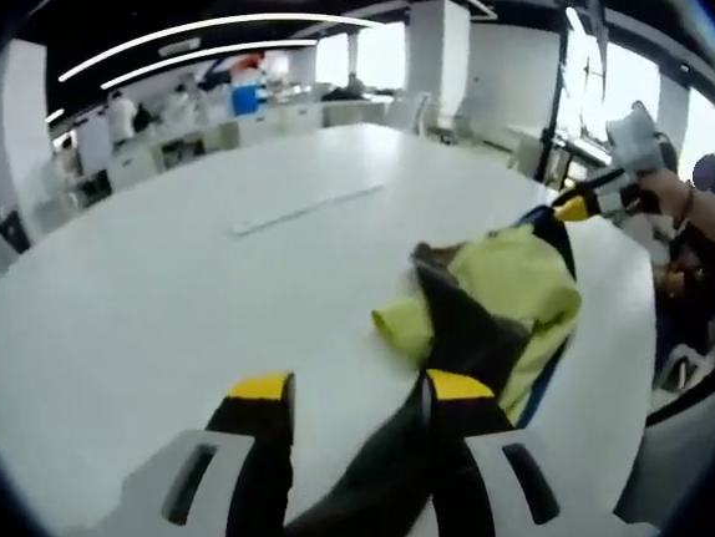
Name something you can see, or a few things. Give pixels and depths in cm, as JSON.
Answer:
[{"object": "long dark sleeve", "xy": [477, 344], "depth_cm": 18.0}, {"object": "garment", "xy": [512, 284], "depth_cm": 22.4}]

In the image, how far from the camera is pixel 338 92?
225.3 cm

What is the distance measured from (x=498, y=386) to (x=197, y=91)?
636.5cm

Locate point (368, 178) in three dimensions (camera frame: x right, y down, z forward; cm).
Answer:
(2.2, -18.6, 52.9)

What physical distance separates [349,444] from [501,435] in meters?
0.134

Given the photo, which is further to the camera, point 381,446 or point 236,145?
point 236,145

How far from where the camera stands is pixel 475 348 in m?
0.180

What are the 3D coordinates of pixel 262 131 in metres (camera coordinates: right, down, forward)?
(-0.792, -1.136, 1.893)

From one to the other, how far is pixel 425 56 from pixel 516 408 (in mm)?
4838

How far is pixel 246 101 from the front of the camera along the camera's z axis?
5.859ft

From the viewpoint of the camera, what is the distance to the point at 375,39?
12.559 feet

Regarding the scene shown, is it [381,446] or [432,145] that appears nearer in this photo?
[381,446]

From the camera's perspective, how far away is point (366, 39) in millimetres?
3952

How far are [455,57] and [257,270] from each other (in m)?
4.643

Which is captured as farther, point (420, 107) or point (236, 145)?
point (420, 107)

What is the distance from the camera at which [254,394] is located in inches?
3.36

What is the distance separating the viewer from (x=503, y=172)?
2.057 ft

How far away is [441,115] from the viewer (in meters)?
3.413
